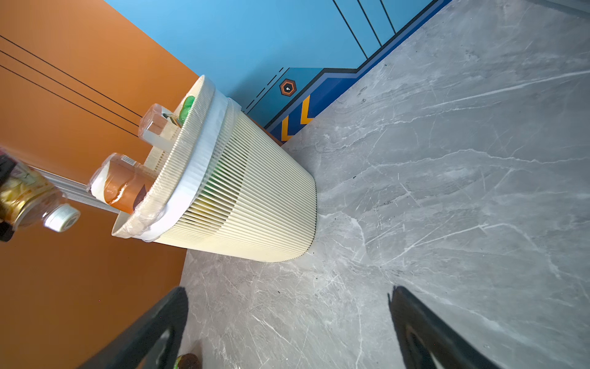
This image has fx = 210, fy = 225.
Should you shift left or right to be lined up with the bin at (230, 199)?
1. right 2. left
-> 2. left
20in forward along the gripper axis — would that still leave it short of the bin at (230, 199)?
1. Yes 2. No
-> 2. No
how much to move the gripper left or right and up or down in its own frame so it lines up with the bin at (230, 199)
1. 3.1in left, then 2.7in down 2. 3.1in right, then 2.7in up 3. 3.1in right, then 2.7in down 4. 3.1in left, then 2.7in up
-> 1. 3.1in left, then 2.7in down
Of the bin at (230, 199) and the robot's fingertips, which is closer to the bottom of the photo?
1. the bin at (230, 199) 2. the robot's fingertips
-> 2. the robot's fingertips
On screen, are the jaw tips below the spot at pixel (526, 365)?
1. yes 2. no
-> 2. no
